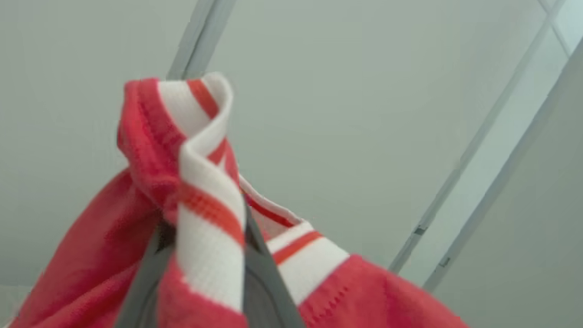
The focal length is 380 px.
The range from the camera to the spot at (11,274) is 60 cm.
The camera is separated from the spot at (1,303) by 35 cm.
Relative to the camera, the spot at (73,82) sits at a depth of 56 cm.
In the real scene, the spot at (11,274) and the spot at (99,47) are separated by 45 cm, point to point.
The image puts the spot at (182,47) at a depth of 66 cm.
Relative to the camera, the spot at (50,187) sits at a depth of 59 cm.
